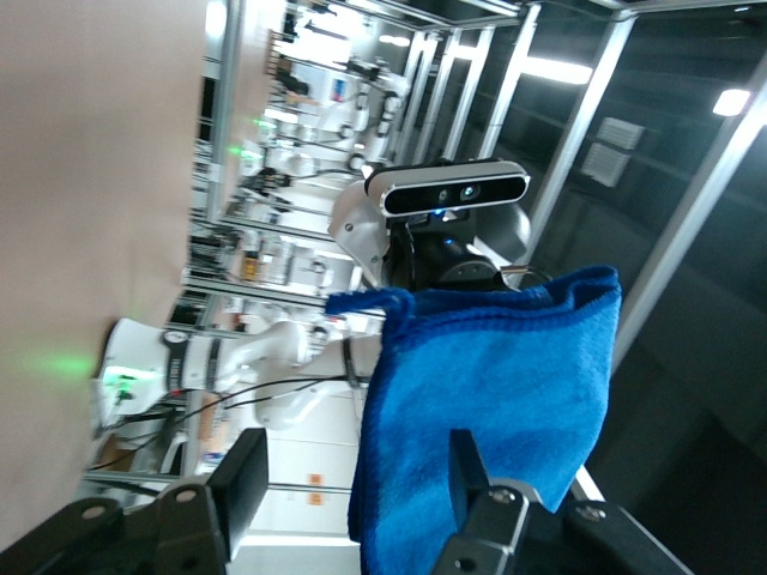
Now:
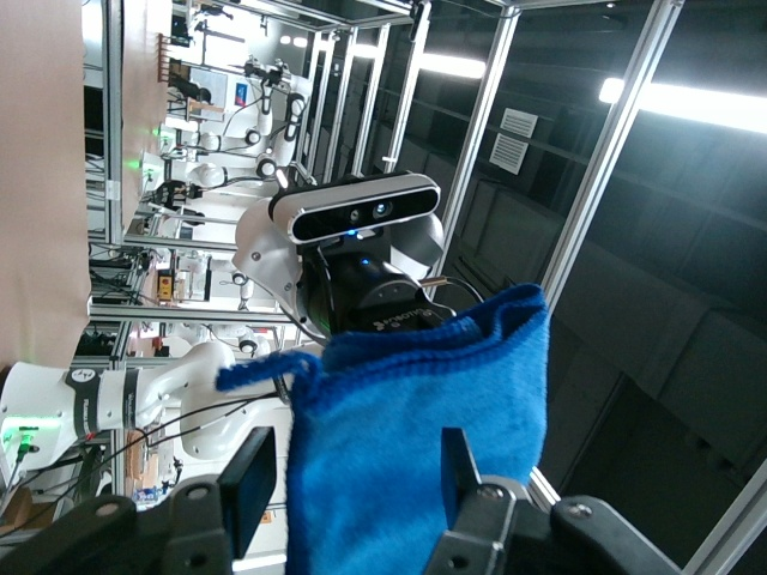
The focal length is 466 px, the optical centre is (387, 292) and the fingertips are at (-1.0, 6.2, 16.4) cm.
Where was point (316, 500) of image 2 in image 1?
[390, 438]
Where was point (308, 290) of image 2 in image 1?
[393, 264]
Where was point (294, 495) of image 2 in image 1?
[371, 430]
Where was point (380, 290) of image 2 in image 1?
[460, 268]
